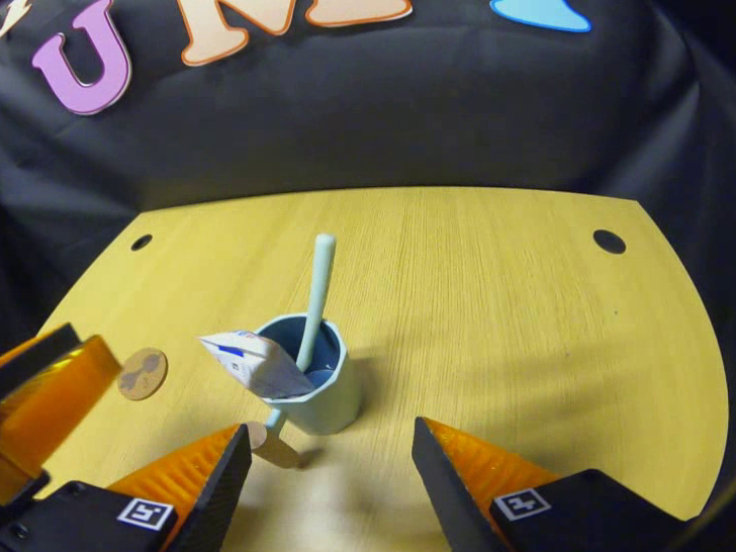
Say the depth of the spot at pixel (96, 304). It's about 42.2 cm away.
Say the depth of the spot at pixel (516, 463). It's about 9.5 cm away.
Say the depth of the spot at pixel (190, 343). It's about 33.1 cm away.
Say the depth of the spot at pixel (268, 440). It's about 16.3 cm away.
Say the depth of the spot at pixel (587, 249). It's about 39.0 cm away.
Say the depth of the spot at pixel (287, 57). It's about 38.8 cm away.
